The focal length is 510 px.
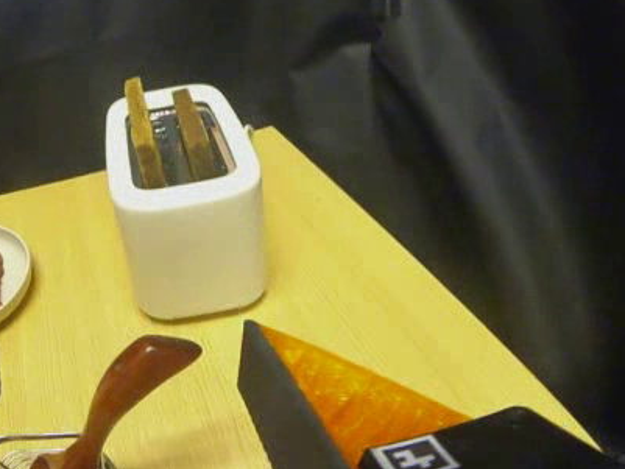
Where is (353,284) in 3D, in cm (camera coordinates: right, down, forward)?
(4.2, 5.6, 49.7)

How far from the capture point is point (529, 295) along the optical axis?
0.81 meters

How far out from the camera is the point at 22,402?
36.0cm

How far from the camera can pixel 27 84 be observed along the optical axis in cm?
59.6

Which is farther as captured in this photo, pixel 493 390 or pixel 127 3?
pixel 127 3

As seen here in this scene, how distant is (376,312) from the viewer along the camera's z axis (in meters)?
0.47

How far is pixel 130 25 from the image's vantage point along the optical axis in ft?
2.10

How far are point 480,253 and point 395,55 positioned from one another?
0.41m

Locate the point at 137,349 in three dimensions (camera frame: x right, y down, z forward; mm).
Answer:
(-73, 61, 211)

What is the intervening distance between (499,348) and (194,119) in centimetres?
36.5

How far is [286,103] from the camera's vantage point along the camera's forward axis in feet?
2.83

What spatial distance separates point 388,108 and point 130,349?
75.0 cm

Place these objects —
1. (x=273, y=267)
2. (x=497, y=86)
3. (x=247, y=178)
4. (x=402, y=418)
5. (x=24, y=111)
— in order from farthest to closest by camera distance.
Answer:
(x=497, y=86), (x=24, y=111), (x=273, y=267), (x=247, y=178), (x=402, y=418)

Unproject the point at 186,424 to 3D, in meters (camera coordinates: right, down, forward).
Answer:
(-0.084, 0.175, 0.369)

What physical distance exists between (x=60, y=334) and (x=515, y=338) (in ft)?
2.41

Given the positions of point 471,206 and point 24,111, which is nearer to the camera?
point 24,111

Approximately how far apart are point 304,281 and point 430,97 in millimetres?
471

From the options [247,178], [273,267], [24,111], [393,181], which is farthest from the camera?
[393,181]

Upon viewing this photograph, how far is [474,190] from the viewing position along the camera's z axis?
809 mm

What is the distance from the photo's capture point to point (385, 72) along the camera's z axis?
0.84m

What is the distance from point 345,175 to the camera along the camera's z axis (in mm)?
916

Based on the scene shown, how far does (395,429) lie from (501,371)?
35.9 centimetres
